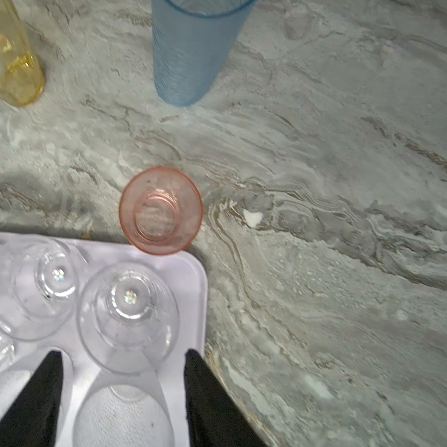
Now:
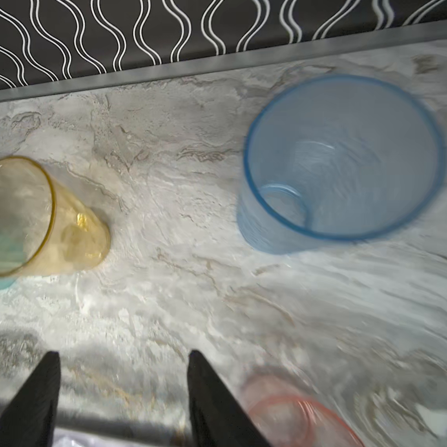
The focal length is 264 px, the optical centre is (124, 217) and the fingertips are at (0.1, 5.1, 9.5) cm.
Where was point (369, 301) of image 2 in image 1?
[232, 144]
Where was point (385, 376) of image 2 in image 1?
[230, 193]
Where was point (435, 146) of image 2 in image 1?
out of view
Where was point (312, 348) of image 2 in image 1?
[190, 175]
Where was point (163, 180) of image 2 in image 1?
[99, 36]
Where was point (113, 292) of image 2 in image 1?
[43, 129]
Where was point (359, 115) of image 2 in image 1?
out of view
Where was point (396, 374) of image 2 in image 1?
[237, 192]
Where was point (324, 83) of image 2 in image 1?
out of view
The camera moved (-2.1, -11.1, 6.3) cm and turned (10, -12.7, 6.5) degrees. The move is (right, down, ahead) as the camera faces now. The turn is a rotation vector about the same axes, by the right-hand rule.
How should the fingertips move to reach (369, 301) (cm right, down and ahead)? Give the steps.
Same point in image 1: (232, 144)
Lens distortion: small, but non-square pixels can throw off triangulation
Depth ≈ 22.3 cm
Right of the camera ≈ 20.7 cm
Down from the camera ≈ 6.6 cm
Offset = (right, down, depth) - fingertips = (20.7, 6.6, 22.3) - (0.1, 5.1, 9.5) = (20.6, 1.5, 12.8) cm
Would the fingertips close on that exact spot? no
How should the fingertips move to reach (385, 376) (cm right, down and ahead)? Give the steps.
Same point in image 1: (230, 193)
Lens distortion: small, but non-square pixels can throw off triangulation
Depth ≈ 20.9 cm
Right of the camera ≈ 20.7 cm
Down from the camera ≈ 11.7 cm
Offset = (right, down, depth) - fingertips = (20.7, 11.7, 20.9) - (0.1, 5.1, 9.5) = (20.6, 6.6, 11.4) cm
Would the fingertips close on that exact spot? no
